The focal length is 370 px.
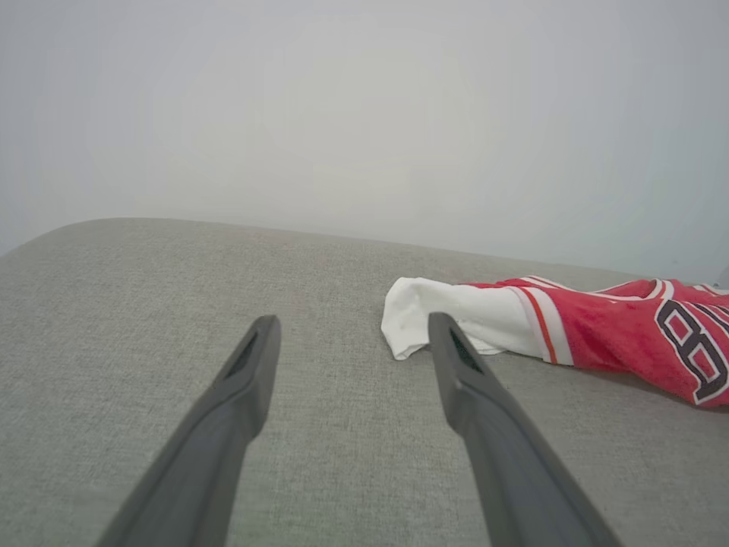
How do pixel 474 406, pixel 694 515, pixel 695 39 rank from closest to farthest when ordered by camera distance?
pixel 474 406 → pixel 694 515 → pixel 695 39

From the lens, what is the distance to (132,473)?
176mm

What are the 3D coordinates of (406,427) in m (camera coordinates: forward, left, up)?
(0.208, -0.023, -0.085)

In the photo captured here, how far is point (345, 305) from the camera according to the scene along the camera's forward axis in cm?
29.5

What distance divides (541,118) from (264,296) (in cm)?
44.0

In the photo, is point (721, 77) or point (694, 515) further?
point (721, 77)

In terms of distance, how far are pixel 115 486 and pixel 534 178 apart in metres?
0.575

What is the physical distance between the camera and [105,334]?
250 mm

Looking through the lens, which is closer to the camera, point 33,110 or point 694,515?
point 694,515

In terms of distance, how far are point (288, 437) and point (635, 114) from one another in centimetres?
59.0

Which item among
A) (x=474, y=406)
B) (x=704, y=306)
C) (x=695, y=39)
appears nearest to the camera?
(x=474, y=406)

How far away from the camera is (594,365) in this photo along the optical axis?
0.250 meters

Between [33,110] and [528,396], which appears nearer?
[528,396]

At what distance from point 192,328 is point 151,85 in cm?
39.1

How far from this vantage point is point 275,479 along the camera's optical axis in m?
0.181

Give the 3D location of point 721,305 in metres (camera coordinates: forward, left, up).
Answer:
(0.254, -0.249, -0.022)

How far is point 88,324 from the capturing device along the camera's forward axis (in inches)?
10.17

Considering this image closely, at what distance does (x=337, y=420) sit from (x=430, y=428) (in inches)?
2.04

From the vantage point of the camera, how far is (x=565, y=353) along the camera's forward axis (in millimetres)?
251

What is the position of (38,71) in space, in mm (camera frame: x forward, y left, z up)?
(460, 432, 267)

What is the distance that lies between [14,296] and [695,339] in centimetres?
48.7

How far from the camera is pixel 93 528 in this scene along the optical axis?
0.516 ft

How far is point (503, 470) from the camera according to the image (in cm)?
6.4
